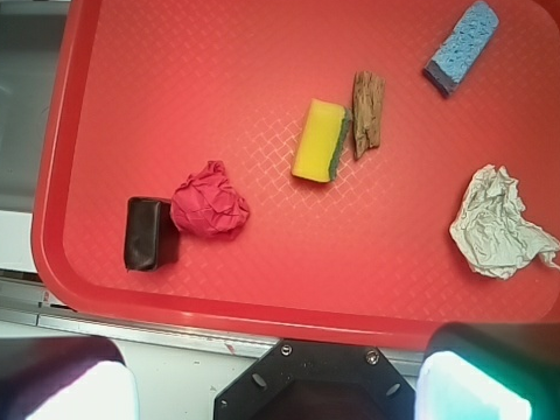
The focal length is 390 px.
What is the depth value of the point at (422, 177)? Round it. 28 cm from the camera.
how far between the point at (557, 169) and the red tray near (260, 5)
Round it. Approximately 26 cm.
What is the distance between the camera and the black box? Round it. 23 cm.
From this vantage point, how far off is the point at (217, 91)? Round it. Roughly 29 cm from the viewpoint.
